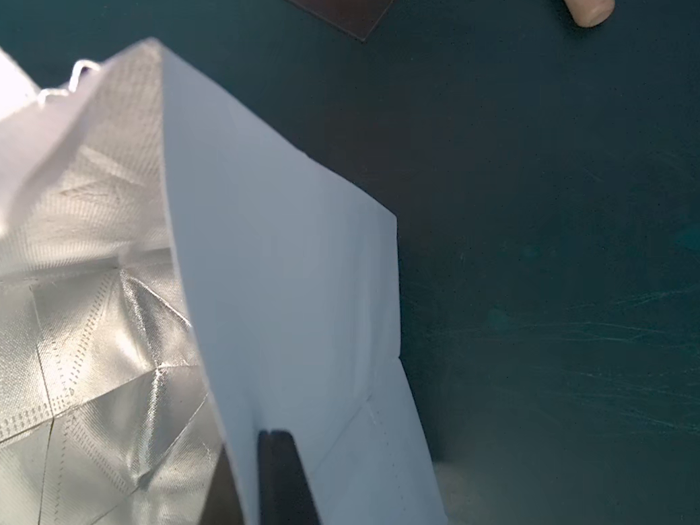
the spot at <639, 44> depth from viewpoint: 0.343 meters
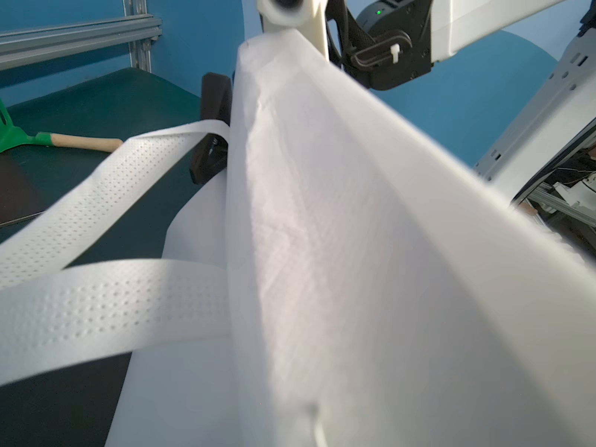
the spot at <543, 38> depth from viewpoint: 0.498 meters
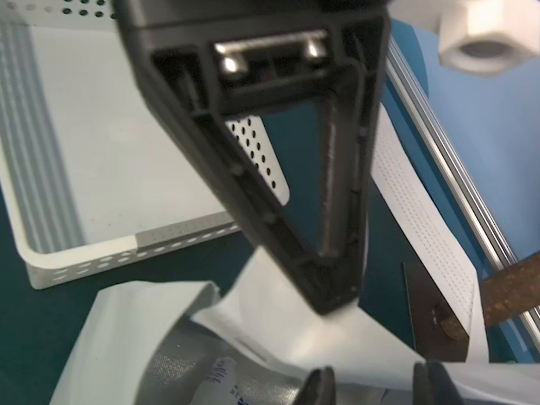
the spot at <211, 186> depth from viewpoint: 0.108 meters
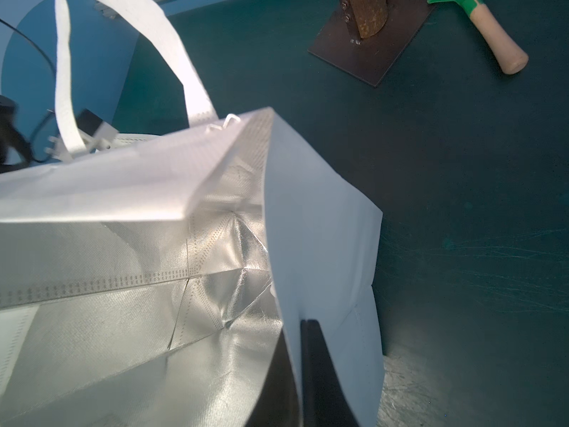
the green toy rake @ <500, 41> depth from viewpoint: 0.262 meters
